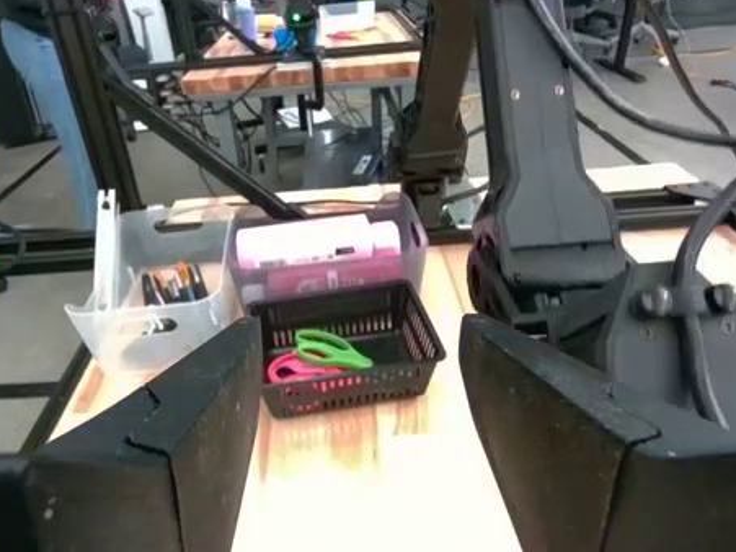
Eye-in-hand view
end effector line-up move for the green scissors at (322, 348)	0.4 inches to the left; 7.5 inches down
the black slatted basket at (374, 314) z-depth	20.0 inches
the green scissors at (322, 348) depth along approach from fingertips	12.7 inches
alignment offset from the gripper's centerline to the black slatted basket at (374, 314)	1.5 inches to the right; 7.0 inches down
